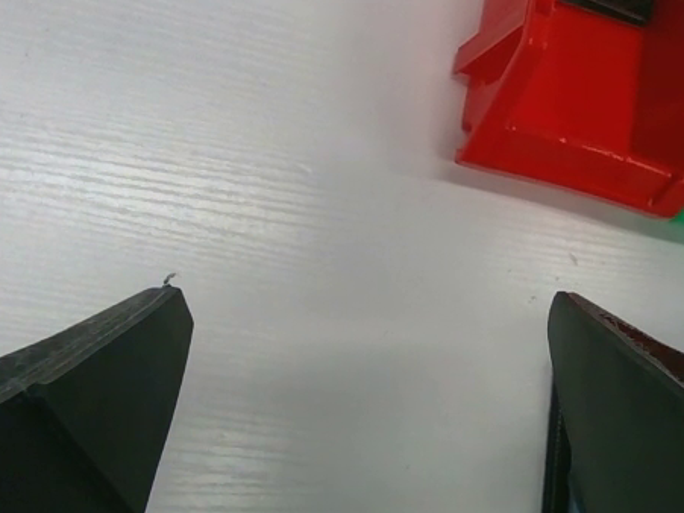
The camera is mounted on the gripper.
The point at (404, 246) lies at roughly 31.3 centimeters from the camera.
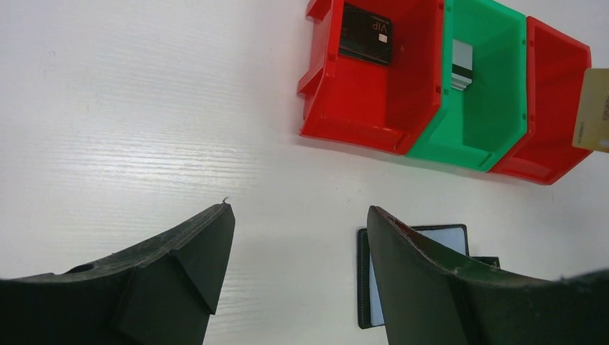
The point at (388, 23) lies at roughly 36.7 centimeters from the camera.
